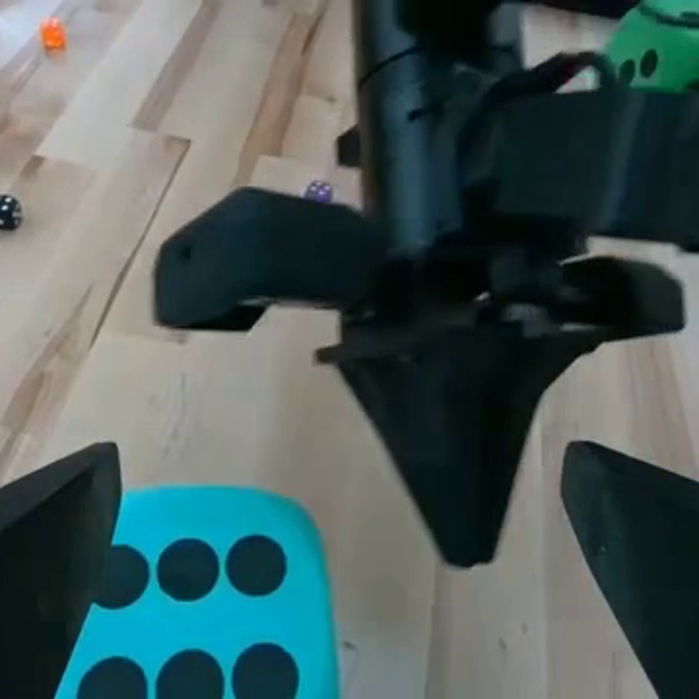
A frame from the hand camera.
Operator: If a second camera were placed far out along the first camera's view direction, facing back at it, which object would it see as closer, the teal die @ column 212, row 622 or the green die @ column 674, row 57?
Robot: The green die
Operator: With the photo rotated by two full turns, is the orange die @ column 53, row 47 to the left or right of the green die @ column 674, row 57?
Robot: Left
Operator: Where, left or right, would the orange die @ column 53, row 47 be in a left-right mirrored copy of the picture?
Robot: Right
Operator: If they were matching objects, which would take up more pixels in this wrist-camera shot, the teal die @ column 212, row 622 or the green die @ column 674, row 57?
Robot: The teal die
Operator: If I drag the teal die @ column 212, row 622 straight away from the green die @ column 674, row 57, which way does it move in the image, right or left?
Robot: Left
